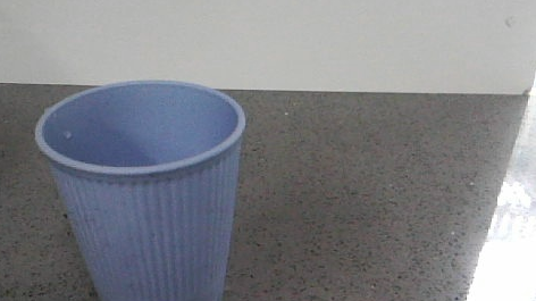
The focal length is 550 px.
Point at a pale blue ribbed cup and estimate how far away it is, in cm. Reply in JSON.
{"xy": [143, 212], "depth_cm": 20.8}
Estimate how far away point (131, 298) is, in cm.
23.9
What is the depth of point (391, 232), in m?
0.34
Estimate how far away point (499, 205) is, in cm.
37.0
